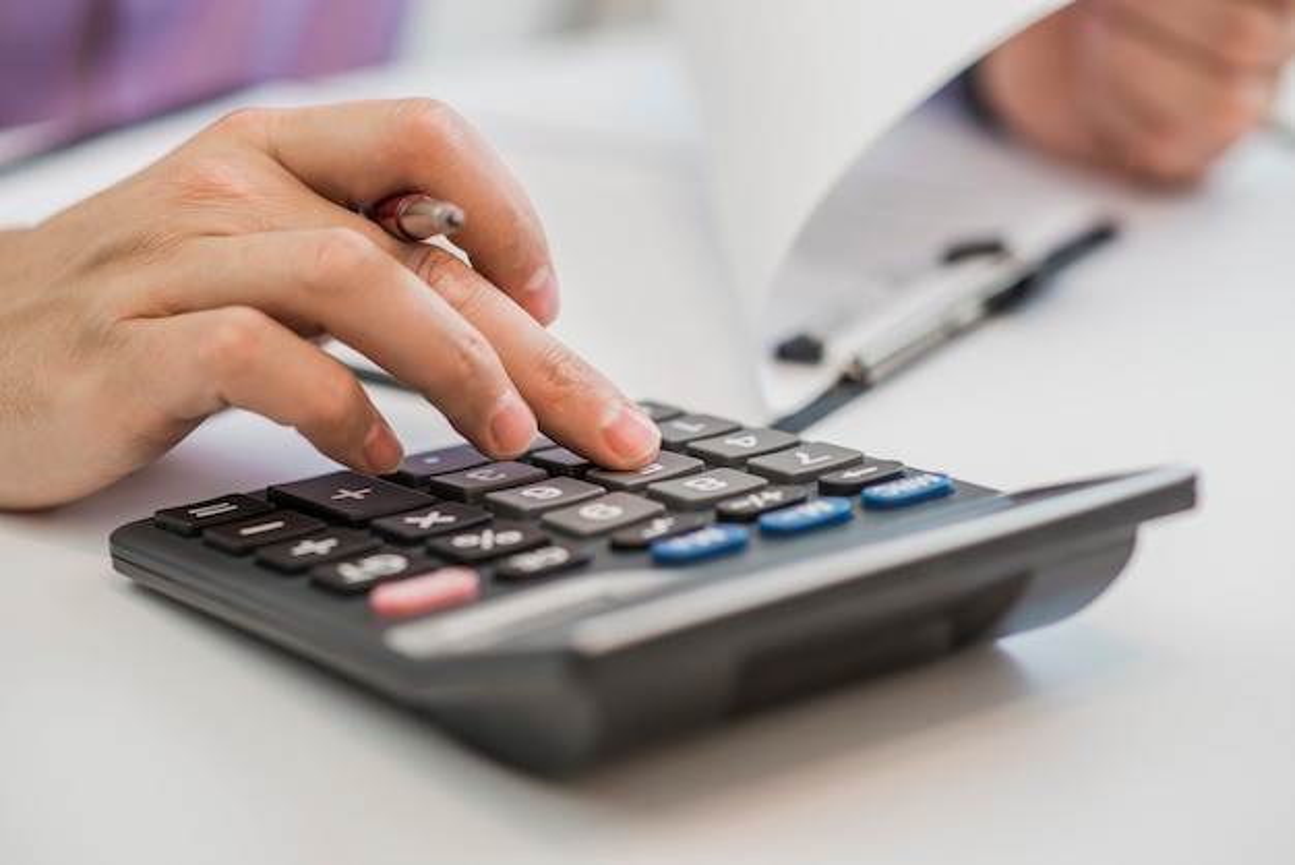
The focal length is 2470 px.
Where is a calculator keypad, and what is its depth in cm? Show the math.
Position in the image: (545, 516)
Edge pixels: (166, 528), (948, 479)
Apparent size = sqrt((948 - 166)**2 + (528 - 479)**2) = 784 px
True size ~ 12.5 cm
Depth = focal length * true size / apparent size = 2470 * 12.5 / 784 = 39.4 cm
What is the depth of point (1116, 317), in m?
0.570
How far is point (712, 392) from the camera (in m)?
0.512
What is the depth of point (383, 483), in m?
0.418
